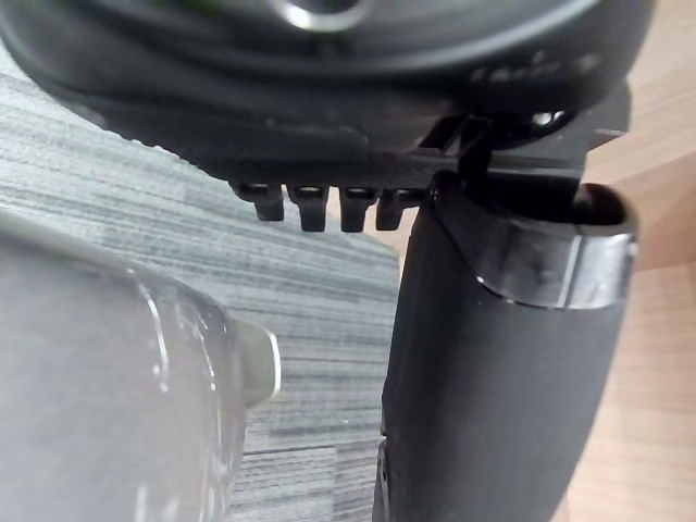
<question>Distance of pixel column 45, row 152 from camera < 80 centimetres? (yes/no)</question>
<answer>Yes.</answer>
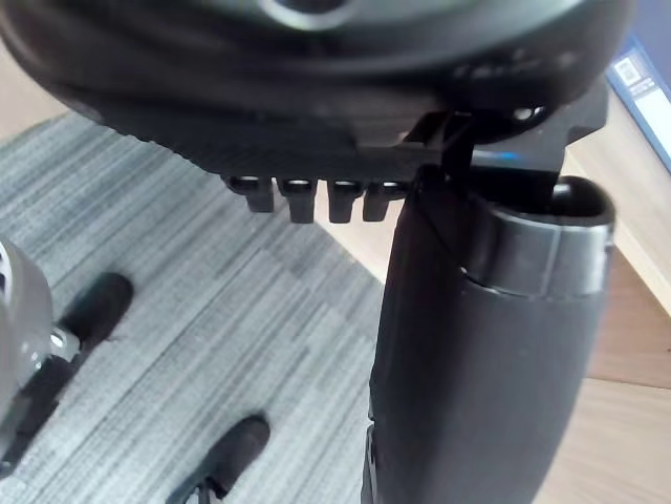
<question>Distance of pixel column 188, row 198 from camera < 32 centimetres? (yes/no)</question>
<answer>No.</answer>
